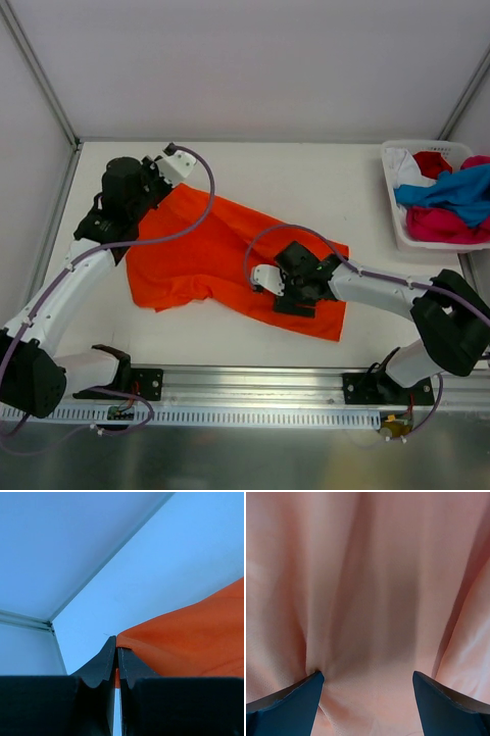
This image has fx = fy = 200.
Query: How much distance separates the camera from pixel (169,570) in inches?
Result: 17.0 inches
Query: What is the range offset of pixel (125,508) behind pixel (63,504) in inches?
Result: 2.5 inches
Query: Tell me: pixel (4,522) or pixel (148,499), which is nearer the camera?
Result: pixel (4,522)
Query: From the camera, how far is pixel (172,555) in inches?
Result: 17.2 inches
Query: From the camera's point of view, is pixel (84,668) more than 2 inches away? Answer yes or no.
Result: yes
